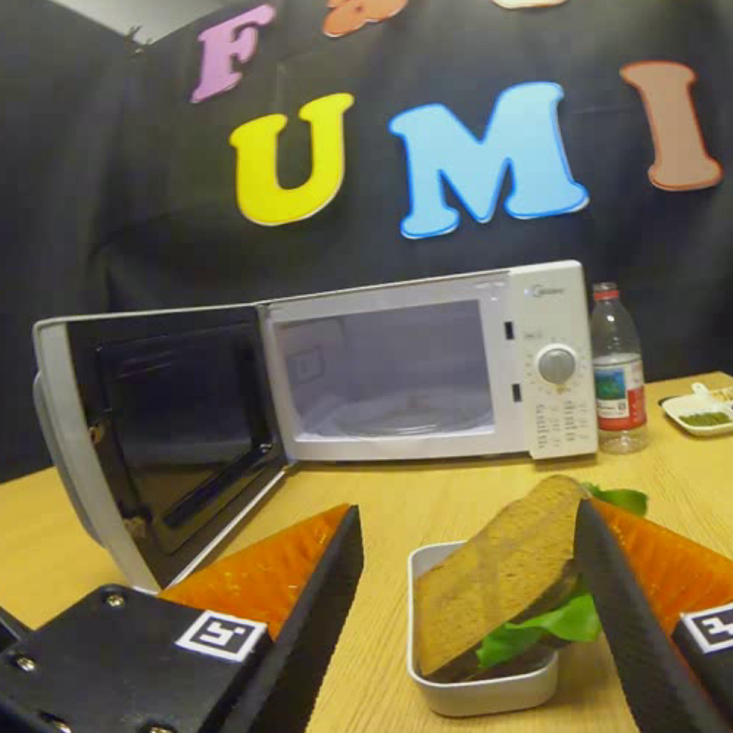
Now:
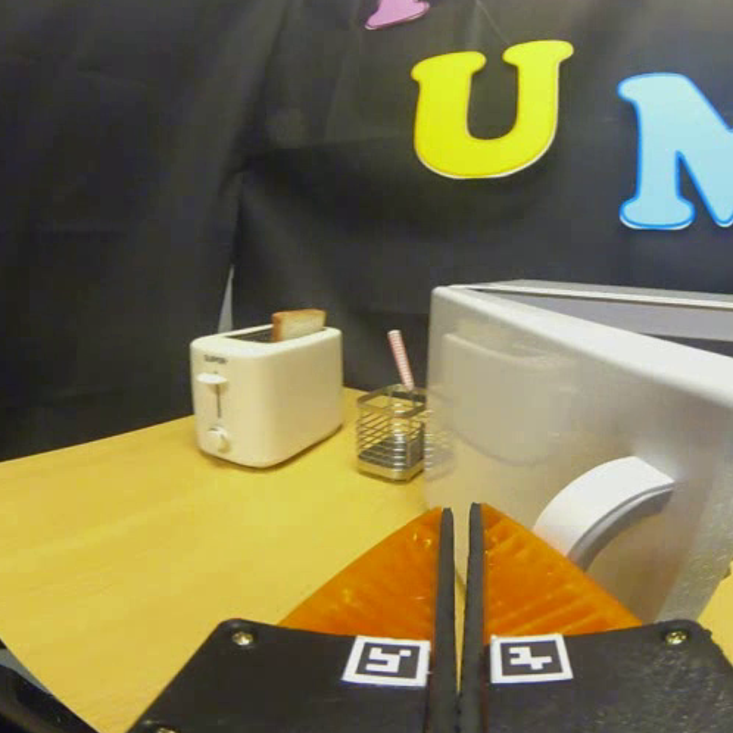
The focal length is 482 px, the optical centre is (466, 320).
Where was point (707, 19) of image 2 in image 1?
[462, 47]
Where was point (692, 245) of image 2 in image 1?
[462, 242]
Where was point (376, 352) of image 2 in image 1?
hidden
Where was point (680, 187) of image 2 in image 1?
[445, 198]
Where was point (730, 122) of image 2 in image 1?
[479, 135]
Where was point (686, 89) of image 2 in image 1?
[442, 115]
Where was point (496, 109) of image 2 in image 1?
[297, 161]
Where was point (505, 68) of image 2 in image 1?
[301, 124]
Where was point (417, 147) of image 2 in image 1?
[240, 204]
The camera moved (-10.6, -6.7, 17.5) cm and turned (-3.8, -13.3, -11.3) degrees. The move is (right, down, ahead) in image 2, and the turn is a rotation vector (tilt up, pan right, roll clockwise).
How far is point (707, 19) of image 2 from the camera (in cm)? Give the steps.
Match in image 1: (462, 47)
Lens distortion: too large to triangulate
Depth by eye ≈ 59.4 cm
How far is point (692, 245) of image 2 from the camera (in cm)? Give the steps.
Match in image 1: (462, 242)
Lens distortion: too large to triangulate
Depth by eye ≈ 64.7 cm
